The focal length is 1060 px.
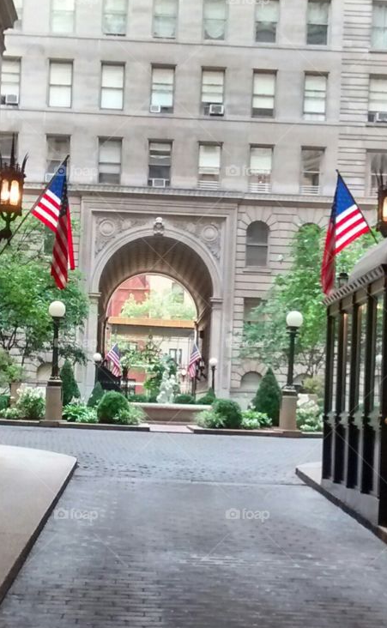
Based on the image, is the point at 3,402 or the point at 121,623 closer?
the point at 121,623

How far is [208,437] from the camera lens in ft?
95.1

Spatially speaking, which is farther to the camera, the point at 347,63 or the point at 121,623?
the point at 347,63

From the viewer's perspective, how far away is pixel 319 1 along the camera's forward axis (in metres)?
47.9

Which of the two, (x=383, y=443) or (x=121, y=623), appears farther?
(x=383, y=443)

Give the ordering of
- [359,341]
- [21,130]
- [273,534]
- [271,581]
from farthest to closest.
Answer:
[21,130] > [359,341] > [273,534] > [271,581]

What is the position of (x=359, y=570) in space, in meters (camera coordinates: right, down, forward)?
(1.47, 2.29, 9.52)

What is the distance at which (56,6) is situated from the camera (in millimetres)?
47140

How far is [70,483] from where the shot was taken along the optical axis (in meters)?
15.7

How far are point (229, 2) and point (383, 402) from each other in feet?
128

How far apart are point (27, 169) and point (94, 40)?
677cm

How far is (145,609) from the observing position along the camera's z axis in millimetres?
7682

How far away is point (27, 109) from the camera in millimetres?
46725

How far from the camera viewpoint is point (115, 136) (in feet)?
155

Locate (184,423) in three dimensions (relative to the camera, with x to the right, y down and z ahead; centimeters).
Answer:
(-33, 373, 3619)

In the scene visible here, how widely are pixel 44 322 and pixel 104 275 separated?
737 inches

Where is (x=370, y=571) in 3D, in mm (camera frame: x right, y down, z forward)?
(1568, 2289, 9497)

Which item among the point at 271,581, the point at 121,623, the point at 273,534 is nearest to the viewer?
the point at 121,623

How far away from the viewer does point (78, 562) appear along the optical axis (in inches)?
371

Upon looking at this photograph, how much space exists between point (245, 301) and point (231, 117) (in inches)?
325

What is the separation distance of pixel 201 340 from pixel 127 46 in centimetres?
1927

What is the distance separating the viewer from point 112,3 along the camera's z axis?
47595 millimetres

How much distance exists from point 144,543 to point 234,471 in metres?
8.64
